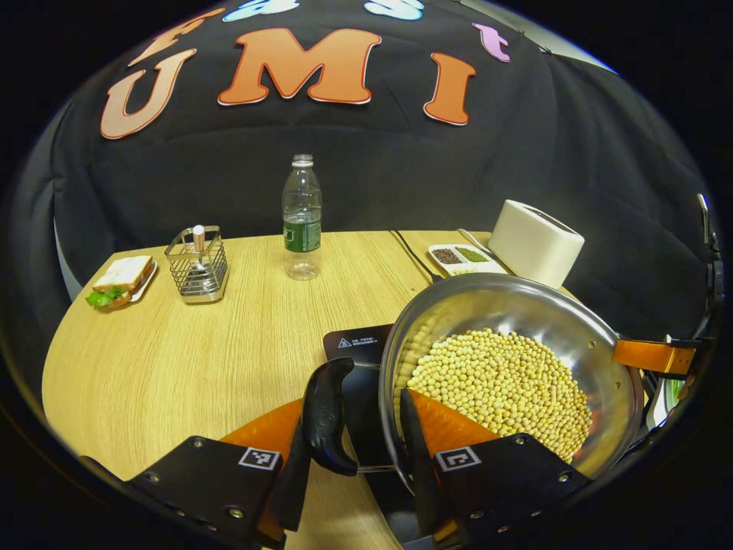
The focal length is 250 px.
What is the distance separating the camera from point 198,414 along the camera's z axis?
146 mm

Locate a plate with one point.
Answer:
[140,290]

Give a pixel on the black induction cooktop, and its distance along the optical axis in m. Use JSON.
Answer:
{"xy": [356, 347], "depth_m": 0.208}

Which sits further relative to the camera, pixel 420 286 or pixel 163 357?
pixel 420 286

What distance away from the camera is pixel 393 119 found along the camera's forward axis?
0.524 m

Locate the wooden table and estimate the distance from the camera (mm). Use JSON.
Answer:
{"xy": [188, 359], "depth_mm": 196}

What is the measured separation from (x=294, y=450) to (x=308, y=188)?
1.026ft

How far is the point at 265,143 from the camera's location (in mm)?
486

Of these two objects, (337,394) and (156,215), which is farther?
(156,215)

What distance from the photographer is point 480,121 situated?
0.563 m

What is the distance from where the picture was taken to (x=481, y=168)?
68.3 cm

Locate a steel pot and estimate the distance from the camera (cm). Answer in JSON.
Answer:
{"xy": [479, 306], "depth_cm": 23.4}

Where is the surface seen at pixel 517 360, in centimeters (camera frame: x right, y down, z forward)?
(16.2, 10.2, 20.9)

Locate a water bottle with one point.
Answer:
[301, 221]

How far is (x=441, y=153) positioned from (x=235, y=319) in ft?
2.326

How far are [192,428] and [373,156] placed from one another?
0.710 metres

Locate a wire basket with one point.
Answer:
(197, 263)

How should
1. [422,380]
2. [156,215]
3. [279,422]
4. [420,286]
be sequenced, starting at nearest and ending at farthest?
[279,422] → [422,380] → [420,286] → [156,215]

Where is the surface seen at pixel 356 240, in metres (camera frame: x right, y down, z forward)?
(-0.020, -0.083, 0.509)

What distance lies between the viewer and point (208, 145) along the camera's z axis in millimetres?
432

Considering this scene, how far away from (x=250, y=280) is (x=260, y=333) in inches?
4.81

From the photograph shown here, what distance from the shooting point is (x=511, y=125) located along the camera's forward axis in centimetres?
55.9

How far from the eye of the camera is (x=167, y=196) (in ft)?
1.529
